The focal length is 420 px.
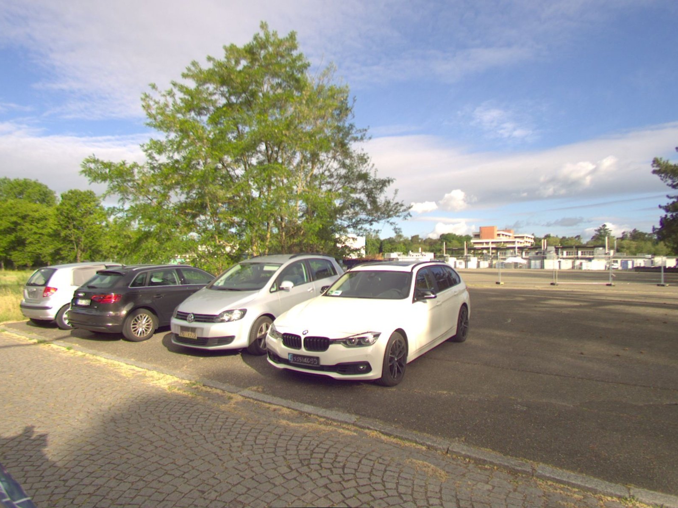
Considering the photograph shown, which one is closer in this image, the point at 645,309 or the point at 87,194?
the point at 645,309

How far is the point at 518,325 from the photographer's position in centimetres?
872

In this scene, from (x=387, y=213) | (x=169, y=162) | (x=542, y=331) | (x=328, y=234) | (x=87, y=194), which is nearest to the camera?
(x=542, y=331)

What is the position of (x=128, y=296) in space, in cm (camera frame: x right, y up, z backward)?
(-394, -77, -777)

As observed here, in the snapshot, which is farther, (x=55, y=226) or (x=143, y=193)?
(x=55, y=226)

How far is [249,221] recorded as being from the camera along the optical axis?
568 inches

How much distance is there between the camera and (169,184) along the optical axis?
46.6 feet

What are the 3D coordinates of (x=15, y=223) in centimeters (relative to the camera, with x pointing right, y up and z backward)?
(-4949, 451, -6275)

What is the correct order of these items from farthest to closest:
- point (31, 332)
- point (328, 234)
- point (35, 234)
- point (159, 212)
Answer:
point (35, 234)
point (328, 234)
point (159, 212)
point (31, 332)

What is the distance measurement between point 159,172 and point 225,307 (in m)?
10.3

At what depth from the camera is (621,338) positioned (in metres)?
7.39

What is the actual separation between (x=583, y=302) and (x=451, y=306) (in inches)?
300

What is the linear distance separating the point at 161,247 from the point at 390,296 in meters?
11.0

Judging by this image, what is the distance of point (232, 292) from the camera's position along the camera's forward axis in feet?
22.5

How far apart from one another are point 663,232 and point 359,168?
35097 mm

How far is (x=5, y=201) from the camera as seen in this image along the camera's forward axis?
246 feet

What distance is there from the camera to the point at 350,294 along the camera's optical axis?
6128mm

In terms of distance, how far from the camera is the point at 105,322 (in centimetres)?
750

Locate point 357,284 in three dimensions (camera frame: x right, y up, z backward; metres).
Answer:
(0.31, -0.52, -7.44)

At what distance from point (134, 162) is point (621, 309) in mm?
14525

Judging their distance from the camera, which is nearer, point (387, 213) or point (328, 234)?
point (328, 234)

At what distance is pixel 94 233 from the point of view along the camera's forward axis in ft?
204

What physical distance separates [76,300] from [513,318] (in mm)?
9083
